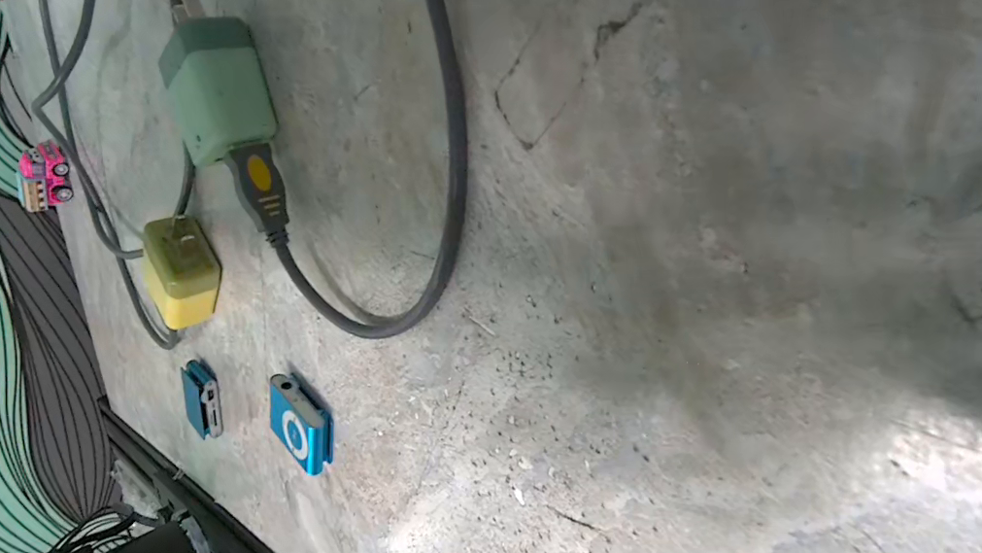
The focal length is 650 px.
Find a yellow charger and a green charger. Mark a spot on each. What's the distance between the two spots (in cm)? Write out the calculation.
Yellow charger: pixel (179, 273), depth ≈ 34.4 cm
Green charger: pixel (217, 92), depth ≈ 25.2 cm
Difference in the image plane ≈ 8.5 cm
Depth difference = 34.4 − 25.2 = 9.2 cm
Straight-line distance = √(difference in the image plane² + depth difference²) = √(8.5² + 9.2²) = 12.5 cm
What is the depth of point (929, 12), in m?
0.106
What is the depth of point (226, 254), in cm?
34.4
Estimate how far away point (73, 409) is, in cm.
71.0
